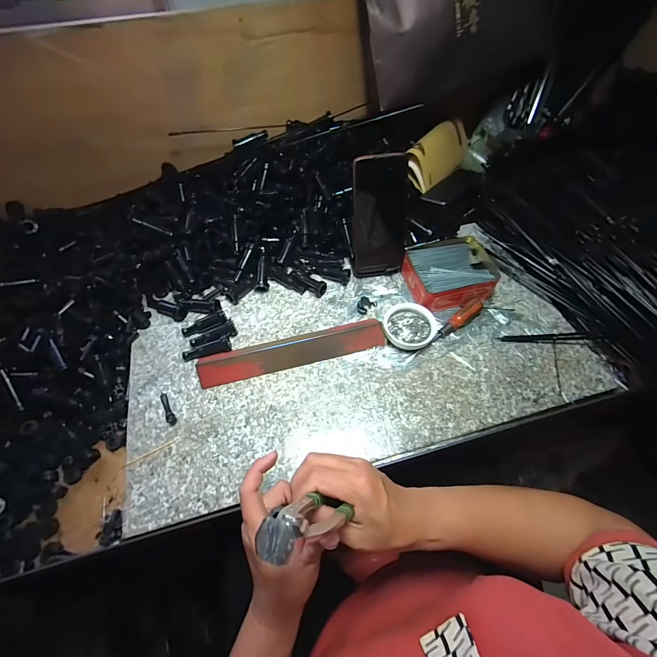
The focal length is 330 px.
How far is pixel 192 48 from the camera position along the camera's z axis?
521mm

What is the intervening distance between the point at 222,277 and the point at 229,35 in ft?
1.225

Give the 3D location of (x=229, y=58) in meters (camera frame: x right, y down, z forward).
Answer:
(-0.160, -0.436, 0.535)

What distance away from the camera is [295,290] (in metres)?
0.543

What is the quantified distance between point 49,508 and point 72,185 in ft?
1.861

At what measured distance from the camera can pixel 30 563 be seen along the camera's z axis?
1.201 ft

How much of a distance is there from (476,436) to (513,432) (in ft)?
1.750

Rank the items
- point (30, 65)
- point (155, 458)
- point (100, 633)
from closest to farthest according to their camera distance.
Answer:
point (155, 458)
point (30, 65)
point (100, 633)

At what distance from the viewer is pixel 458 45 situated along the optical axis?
507 millimetres

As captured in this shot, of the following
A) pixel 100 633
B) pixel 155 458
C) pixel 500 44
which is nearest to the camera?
pixel 155 458

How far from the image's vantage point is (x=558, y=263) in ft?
1.661

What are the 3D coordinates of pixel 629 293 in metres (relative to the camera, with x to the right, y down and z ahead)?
(0.414, -0.048, 0.455)

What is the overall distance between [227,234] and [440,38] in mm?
439

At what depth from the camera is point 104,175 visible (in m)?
0.642

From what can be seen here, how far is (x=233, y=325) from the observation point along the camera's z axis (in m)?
0.503

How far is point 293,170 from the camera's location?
58.0 cm

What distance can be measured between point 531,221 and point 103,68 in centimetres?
73.8

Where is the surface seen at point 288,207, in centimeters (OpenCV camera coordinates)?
(-6.8, -20.6, 56.5)

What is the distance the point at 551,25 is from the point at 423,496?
794 millimetres

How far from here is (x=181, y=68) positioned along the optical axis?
53.8cm

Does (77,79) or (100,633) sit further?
(100,633)

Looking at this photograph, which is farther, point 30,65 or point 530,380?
point 30,65

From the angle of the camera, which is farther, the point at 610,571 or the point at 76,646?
the point at 76,646
